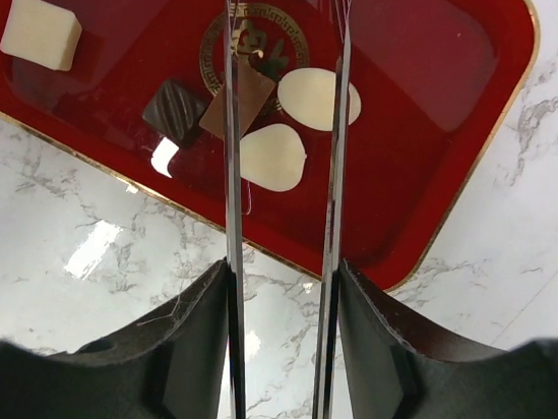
Query: Work out how far the dark square at <175, 109> is from the camera's viewpoint. Answer in inches. Answer in a sentence.
Result: The dark square at <175, 109> sits about 7.4 inches away.
Query: What's the range from the camera to the white square at <41, 31>? Answer in inches. Tell me briefly.
Result: Depth: 7.1 inches.
Query: How far back from the lens is the red tray at <452, 93>? Answer in inches. Tell me briefly.
Result: About 8.1 inches.
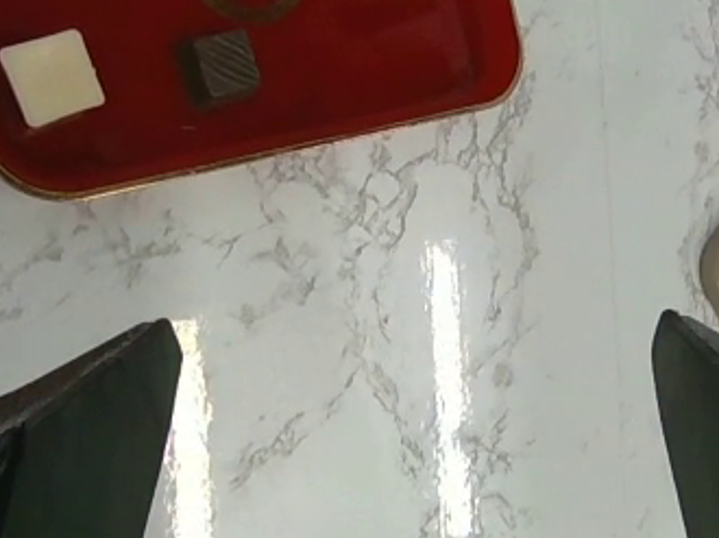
Query: Work out how far pixel <123, 16> is from the camera's viewpoint. Answer in inches. Answer in a sentence.
Result: Pixel <123, 16> sits about 12.6 inches away.
Query: What's the range from the camera to the desk at <582, 96>? Answer in inches. Tell me briefly.
Result: Depth: 17.3 inches.
Query: How far back from the lens is pixel <120, 151>? Answer in inches. Tell me briefly.
Result: About 12.6 inches.
